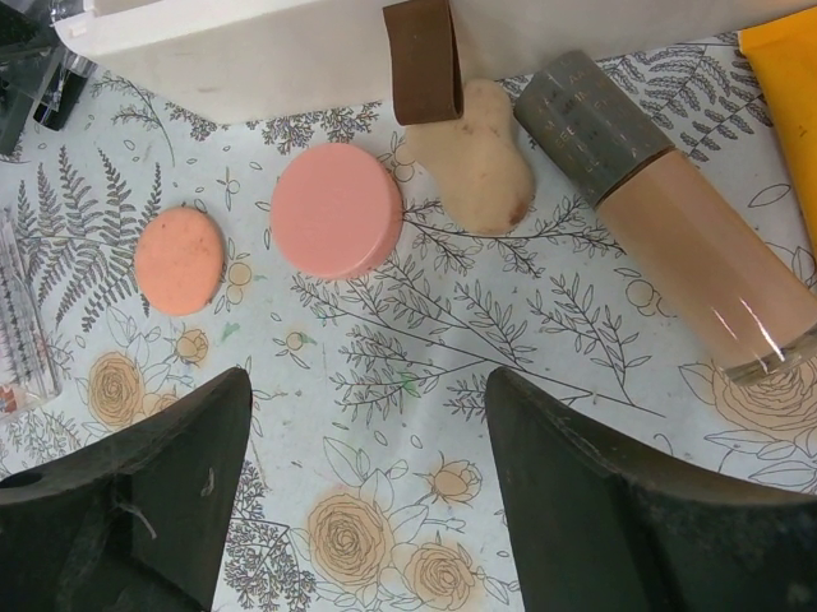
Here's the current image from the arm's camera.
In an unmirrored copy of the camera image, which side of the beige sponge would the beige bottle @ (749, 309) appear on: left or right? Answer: Right
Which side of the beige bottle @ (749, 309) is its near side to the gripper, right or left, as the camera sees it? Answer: Left
